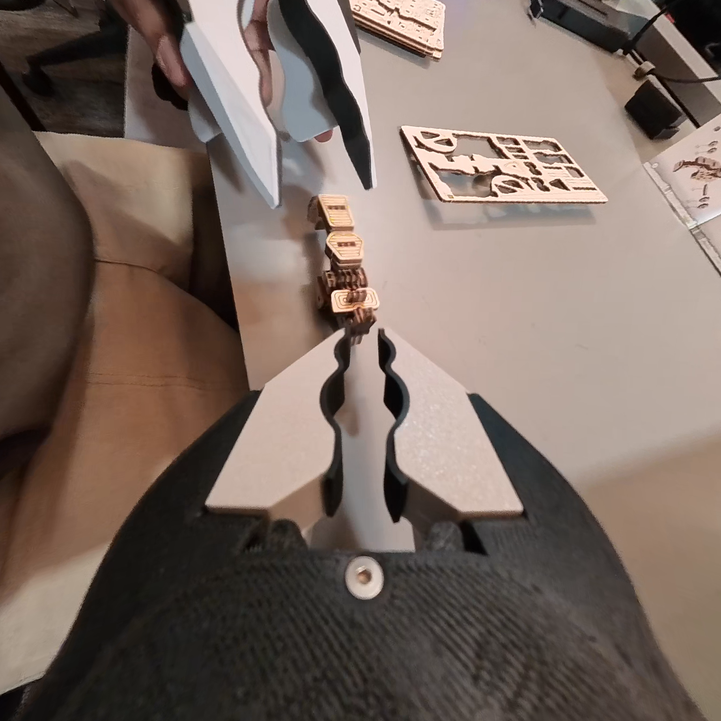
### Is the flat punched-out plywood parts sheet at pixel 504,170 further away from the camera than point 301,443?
Yep

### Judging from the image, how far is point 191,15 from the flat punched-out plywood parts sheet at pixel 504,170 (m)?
0.228 metres

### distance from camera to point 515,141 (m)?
0.287 metres

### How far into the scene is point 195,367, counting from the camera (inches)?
9.1 inches

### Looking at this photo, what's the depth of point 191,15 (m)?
0.116 metres

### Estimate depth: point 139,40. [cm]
59.5 centimetres

